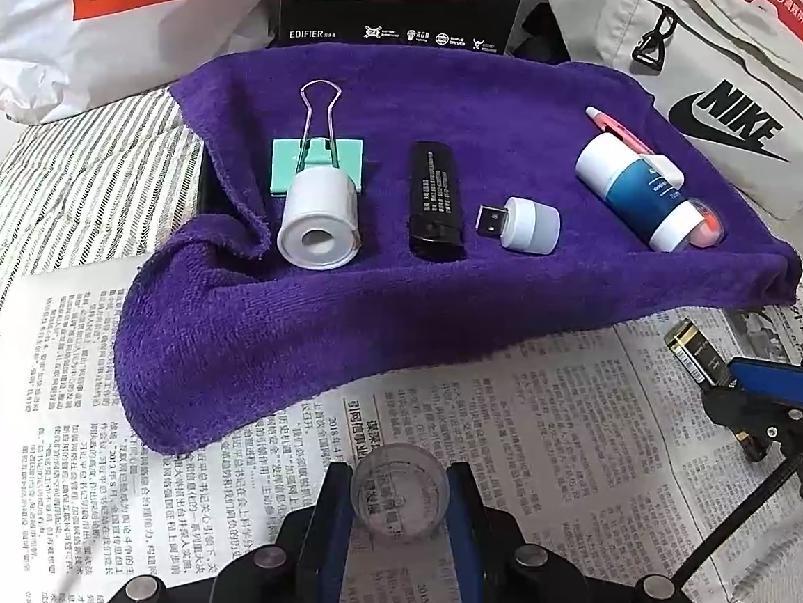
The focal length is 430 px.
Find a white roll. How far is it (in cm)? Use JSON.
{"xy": [317, 236], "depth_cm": 14.7}
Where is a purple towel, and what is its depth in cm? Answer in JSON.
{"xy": [228, 333], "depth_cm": 11.0}
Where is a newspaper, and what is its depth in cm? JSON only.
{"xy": [587, 434], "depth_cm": 14.7}
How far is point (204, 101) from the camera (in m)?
0.166
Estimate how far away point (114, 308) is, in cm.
14.2
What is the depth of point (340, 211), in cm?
14.2
